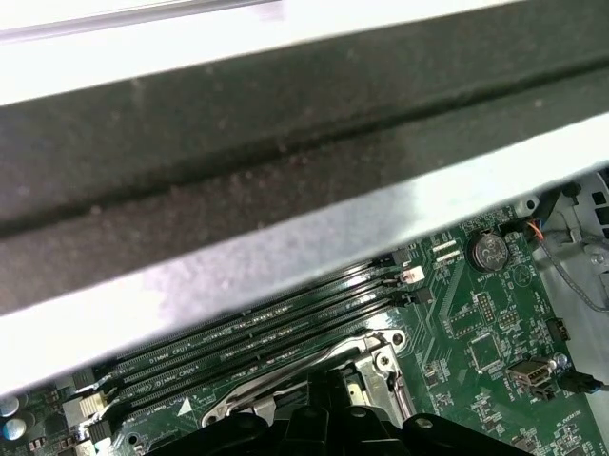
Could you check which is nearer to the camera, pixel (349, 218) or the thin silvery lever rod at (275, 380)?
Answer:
Pixel (349, 218)
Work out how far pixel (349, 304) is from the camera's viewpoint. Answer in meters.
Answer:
About 0.182 m
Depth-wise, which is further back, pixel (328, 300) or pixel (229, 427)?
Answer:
Pixel (328, 300)
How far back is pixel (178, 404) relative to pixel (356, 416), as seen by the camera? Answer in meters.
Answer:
About 0.050 m
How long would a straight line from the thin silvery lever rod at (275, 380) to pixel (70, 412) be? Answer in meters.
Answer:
About 0.082 m
